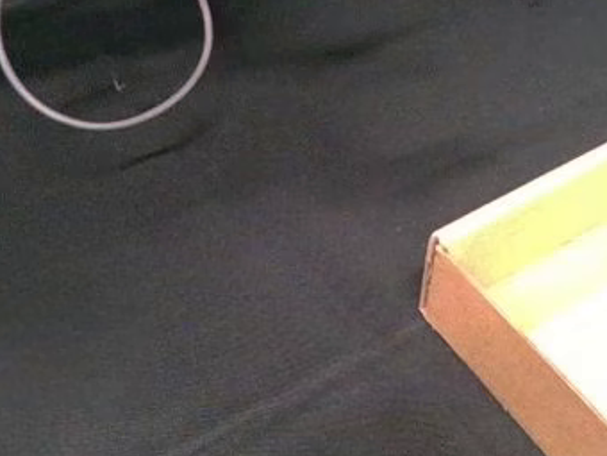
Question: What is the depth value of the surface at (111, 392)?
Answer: Around 22.5cm.

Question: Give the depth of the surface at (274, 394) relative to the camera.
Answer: Around 22.5cm.

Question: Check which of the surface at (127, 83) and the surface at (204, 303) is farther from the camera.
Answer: The surface at (127, 83).

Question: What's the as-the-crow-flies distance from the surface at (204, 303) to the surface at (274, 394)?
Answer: Around 4.4cm.

